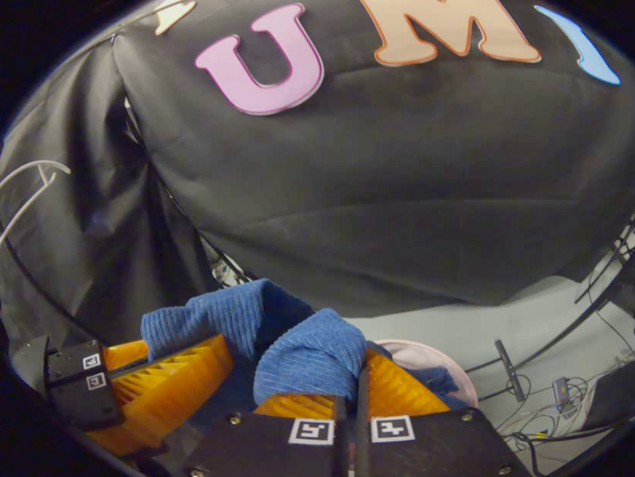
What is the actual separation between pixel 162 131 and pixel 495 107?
82.2 centimetres

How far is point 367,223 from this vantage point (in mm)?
593

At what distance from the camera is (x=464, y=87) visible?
1.021 ft

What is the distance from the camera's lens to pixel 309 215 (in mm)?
619

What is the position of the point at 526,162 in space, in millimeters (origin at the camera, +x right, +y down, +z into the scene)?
(431, -195, 352)

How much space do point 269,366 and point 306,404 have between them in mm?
37

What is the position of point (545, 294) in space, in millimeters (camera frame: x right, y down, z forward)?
(953, 256, 667)

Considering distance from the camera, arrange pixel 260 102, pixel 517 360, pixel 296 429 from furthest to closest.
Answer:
1. pixel 517 360
2. pixel 260 102
3. pixel 296 429

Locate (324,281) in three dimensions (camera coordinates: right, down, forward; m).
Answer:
(0.021, 0.158, 0.795)

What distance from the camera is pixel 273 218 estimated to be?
65.4 centimetres

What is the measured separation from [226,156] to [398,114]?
1.417ft

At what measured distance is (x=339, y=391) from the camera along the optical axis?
90mm

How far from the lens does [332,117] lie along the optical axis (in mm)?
449

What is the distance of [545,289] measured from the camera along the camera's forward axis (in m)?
0.679

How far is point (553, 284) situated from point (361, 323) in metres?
0.906

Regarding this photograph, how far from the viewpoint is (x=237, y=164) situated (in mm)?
587

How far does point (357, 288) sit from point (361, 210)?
0.345 metres

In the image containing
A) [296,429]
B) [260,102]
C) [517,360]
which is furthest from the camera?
[517,360]

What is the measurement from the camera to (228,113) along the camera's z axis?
499 millimetres

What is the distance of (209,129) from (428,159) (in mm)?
536

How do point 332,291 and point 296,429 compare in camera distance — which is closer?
point 296,429

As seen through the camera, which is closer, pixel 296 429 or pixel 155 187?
pixel 296 429
